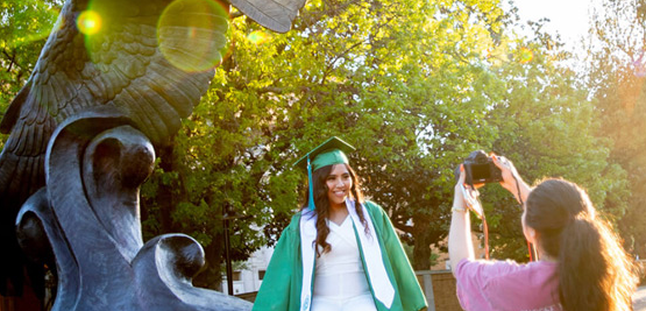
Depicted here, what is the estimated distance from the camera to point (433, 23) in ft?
53.5

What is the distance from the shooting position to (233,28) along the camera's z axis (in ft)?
44.7

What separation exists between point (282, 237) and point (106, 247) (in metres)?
1.87

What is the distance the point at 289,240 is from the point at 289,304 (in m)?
0.34

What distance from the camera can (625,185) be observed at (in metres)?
22.2

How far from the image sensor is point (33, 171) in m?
6.18

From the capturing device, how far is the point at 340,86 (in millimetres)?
16493

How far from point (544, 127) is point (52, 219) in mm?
15467

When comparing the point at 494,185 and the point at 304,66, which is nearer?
the point at 304,66

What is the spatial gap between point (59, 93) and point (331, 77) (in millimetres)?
10778

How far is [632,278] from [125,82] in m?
4.10

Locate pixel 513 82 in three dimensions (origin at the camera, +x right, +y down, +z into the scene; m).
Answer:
(5.03, -1.94, 20.12)

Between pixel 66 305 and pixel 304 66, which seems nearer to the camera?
pixel 66 305

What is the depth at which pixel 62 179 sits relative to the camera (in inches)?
223

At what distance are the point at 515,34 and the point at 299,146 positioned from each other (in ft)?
26.2

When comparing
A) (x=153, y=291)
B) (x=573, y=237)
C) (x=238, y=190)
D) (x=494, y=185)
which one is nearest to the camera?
(x=573, y=237)

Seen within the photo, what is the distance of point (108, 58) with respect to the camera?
583 cm

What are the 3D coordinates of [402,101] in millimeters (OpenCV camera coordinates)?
(1631, -1110, 15742)

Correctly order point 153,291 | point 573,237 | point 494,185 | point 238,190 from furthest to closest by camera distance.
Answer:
point 494,185 > point 238,190 > point 153,291 > point 573,237

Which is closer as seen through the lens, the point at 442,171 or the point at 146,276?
the point at 146,276

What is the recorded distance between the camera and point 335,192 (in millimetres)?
4082

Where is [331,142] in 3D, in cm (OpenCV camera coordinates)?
(4, -7, 429)

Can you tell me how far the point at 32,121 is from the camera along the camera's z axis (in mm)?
6085
